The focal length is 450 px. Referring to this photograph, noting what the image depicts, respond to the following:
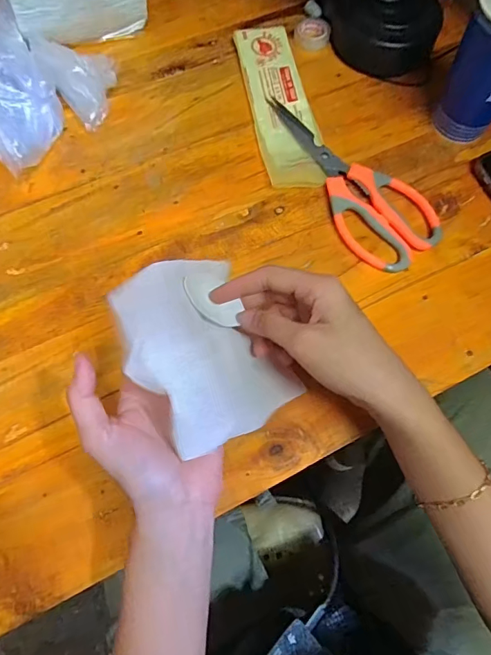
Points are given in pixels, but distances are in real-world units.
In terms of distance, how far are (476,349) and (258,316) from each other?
187 mm

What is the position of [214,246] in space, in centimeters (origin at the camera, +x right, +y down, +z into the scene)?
(-2.6, -6.9, 38.2)

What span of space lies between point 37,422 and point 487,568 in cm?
32.0

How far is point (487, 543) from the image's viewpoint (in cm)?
27.9

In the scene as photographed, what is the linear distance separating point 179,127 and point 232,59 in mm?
99

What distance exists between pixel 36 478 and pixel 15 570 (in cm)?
5.7

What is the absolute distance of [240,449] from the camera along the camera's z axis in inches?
12.67

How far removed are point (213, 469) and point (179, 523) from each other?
3.8 centimetres

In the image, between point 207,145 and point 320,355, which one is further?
point 207,145

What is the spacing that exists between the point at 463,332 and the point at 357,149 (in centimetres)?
19.6

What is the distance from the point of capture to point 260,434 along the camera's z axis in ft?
1.07

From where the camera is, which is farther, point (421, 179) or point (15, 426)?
point (421, 179)

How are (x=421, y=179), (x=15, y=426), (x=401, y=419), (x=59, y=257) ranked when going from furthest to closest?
(x=421, y=179) > (x=59, y=257) > (x=15, y=426) > (x=401, y=419)

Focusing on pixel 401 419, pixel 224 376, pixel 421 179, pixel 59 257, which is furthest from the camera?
pixel 421 179

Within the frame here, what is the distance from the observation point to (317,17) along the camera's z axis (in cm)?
47.3

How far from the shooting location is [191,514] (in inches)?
10.17

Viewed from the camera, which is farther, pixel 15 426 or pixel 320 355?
pixel 15 426

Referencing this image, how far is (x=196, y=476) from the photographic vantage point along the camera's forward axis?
268mm

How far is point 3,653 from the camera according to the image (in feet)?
2.85

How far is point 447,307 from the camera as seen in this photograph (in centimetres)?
37.0

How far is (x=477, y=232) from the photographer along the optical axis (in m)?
0.40

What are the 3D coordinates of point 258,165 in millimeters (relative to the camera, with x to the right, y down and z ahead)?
(12, -148, 410)

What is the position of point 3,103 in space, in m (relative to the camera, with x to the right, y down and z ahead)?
(-0.198, -0.183, 0.366)
